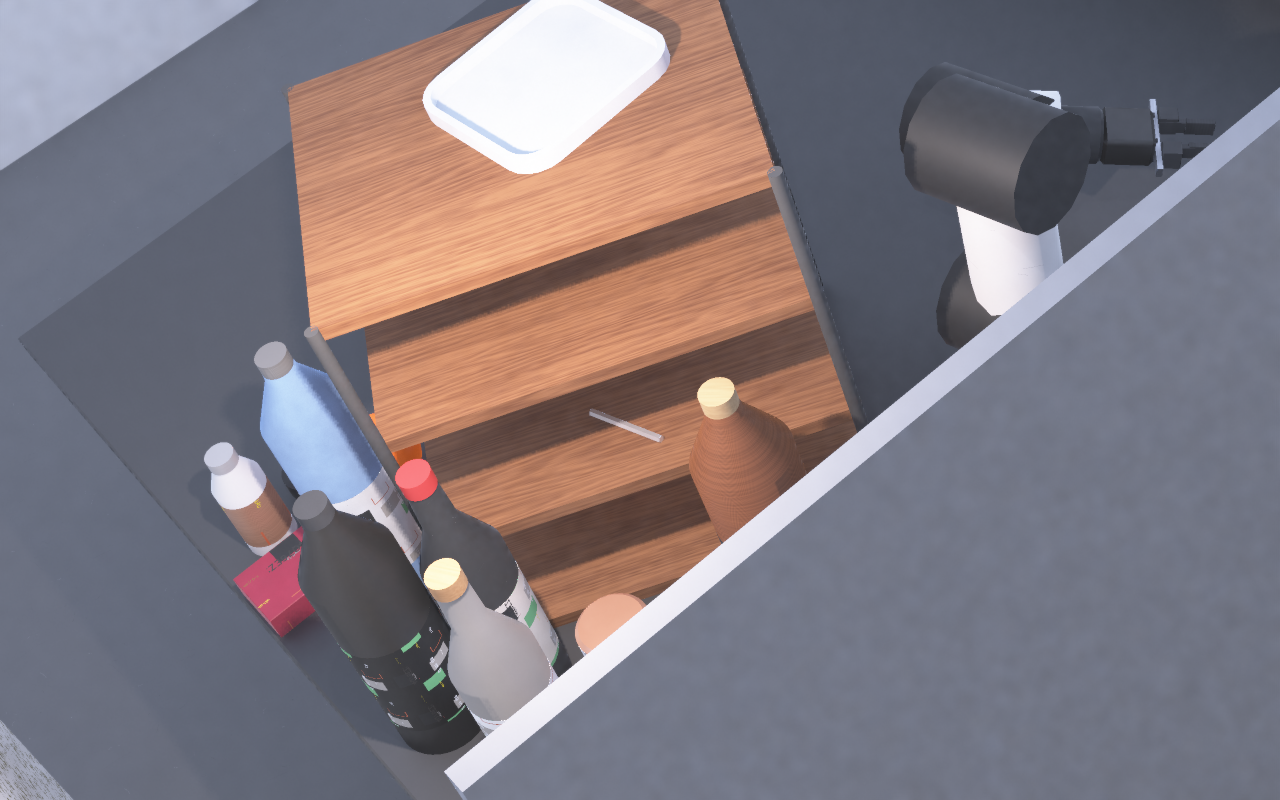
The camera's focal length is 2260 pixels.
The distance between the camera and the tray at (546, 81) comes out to 186 centimetres.
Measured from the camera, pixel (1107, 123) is 209 centimetres away.
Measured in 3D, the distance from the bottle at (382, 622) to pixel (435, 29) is 235 centimetres.
